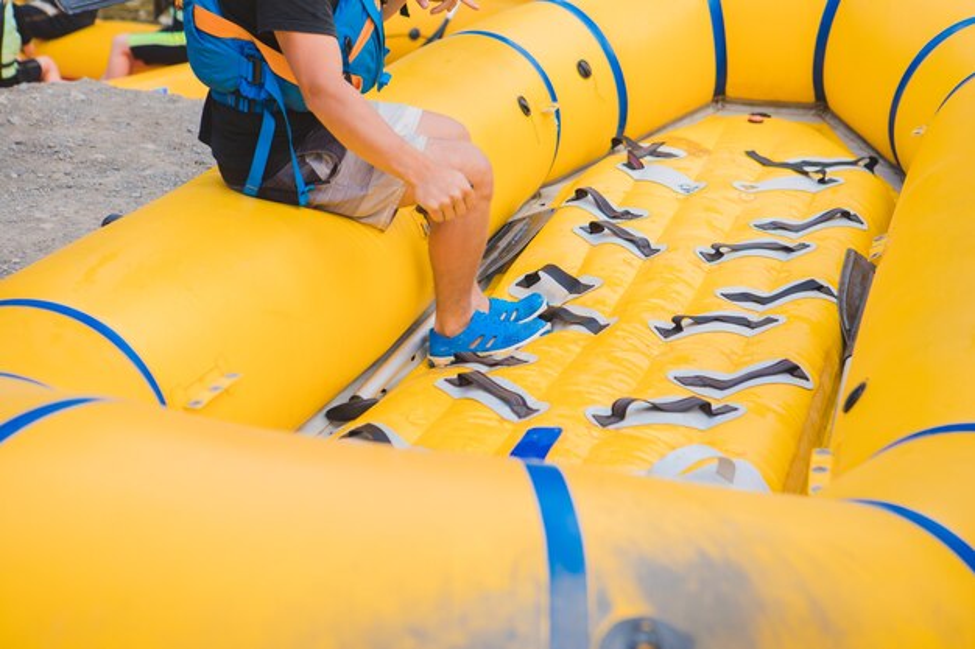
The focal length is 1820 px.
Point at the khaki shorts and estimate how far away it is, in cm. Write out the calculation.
Position in the image: (352, 171)
Endpoints: (267, 187), (425, 139)
Size in pixels = √((425 - 267)² + (187 - 139)²) = 165 px
Physical size ≈ 34.8 cm
Distance from the camera = focal length × physical size / size in pixels = 1820 × 34.8 / 165 = 383.9 cm
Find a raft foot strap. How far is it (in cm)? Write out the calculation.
Position in the image: (662, 413)
Endpoints: (586, 414), (743, 411)
Size in pixels = √((743 - 586)² + (414 - 411)²) = 157 px
Physical size ≈ 31.1 cm
Distance from the camera = focal length × physical size / size in pixels = 1820 × 31.1 / 157 = 360.5 cm
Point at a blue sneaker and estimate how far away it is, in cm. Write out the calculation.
Position in the image: (485, 338)
Endpoints: (430, 349), (550, 326)
Size in pixels = √((550 - 430)² + (349 - 326)²) = 122 px
Physical size ≈ 26.8 cm
Distance from the camera = focal length × physical size / size in pixels = 1820 × 26.8 / 122 = 399.8 cm
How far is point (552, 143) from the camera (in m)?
4.730
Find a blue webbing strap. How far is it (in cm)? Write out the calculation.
Position in the image: (270, 139)
Endpoints: (265, 63), (299, 204)
Size in pixels = √((299 - 265)² + (204 - 63)²) = 145 px
Physical size ≈ 30.0 cm
Distance from the camera = focal length × physical size / size in pixels = 1820 × 30.0 / 145 = 376.6 cm
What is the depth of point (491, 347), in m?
3.989
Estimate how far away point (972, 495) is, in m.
2.807
